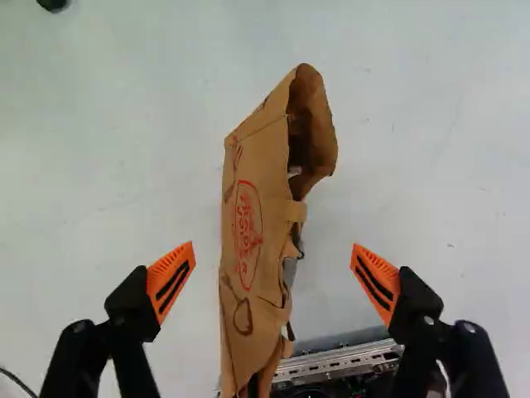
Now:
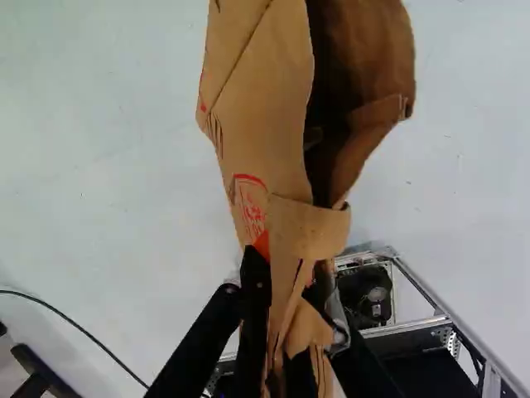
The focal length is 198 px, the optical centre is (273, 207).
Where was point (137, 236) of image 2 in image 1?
hidden
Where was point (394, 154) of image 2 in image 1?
[430, 213]
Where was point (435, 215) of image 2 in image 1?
[487, 285]
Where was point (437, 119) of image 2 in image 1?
[476, 174]
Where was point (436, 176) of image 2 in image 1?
[482, 237]
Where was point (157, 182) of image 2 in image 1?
[153, 243]
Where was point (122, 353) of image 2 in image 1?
out of view
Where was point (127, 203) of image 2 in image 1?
[117, 266]
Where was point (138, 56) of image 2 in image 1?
[146, 113]
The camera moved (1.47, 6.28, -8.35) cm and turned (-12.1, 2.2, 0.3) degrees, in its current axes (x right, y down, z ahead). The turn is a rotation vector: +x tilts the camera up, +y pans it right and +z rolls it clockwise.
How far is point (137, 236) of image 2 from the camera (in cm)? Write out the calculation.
In image 1: hidden, so can't triangulate
Depth ≈ 67.1 cm
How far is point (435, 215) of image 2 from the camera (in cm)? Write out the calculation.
In image 1: (487, 285)
Lens distortion: too large to triangulate
Depth ≈ 63.0 cm
